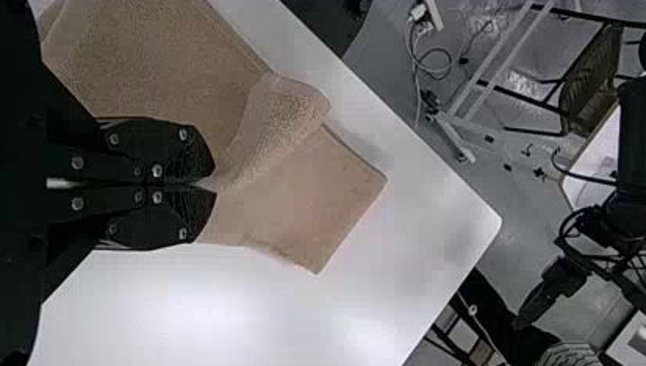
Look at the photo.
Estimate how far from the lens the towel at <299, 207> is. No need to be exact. 0.45 m
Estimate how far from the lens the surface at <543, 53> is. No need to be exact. 1.99 m
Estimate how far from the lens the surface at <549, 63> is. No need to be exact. 2.06 m
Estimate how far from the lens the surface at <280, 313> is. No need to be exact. 0.53 m
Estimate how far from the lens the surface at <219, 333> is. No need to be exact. 0.49 m
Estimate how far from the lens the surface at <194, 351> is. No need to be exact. 0.48 m
